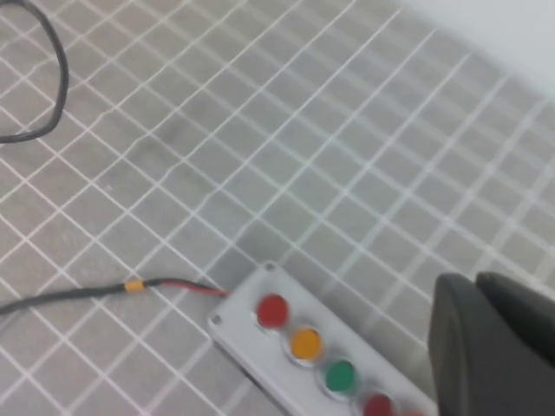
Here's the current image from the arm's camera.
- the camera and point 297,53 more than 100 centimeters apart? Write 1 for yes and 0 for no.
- 0
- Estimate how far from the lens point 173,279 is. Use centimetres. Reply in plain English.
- 47.4 centimeters or so.
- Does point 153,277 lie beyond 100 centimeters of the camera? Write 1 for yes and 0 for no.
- 0
